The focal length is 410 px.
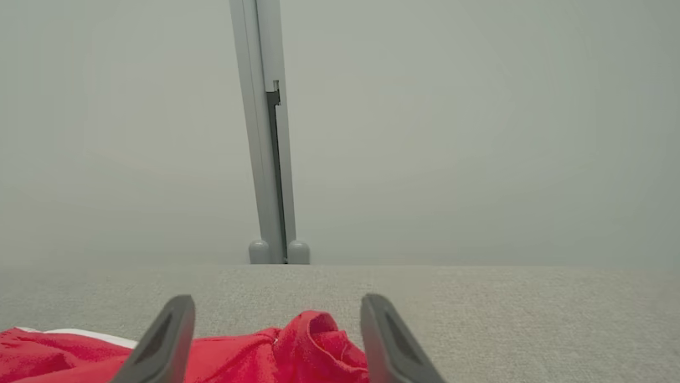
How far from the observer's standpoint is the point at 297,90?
2.133 feet

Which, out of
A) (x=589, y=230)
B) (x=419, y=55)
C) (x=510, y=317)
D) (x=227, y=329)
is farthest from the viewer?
(x=589, y=230)

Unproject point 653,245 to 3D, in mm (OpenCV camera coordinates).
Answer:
(483, 88, 709)

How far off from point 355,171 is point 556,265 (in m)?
0.362

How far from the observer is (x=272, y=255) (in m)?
0.754

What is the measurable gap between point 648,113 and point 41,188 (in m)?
0.979

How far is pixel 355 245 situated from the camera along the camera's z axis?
2.408 feet

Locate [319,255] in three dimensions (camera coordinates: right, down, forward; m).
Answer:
(-0.038, 0.114, 0.744)

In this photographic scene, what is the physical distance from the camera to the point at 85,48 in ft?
2.083

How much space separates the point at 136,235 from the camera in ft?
2.444

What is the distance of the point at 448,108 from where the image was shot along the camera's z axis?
2.137 feet

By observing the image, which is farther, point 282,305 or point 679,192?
point 679,192

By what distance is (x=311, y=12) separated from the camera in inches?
24.21

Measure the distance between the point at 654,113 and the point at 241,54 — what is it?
574mm

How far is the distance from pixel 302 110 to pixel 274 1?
0.486 feet

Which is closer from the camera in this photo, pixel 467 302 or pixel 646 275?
pixel 467 302

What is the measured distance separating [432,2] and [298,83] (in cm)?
20.0

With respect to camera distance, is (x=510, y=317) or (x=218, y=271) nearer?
(x=510, y=317)

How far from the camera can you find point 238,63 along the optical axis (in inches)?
25.26

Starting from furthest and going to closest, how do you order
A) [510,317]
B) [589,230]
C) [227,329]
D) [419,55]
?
[589,230] → [419,55] → [510,317] → [227,329]

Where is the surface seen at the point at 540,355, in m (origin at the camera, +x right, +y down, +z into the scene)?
(0.131, 0.108, 0.279)

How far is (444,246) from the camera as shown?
0.726 meters

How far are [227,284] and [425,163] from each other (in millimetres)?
408
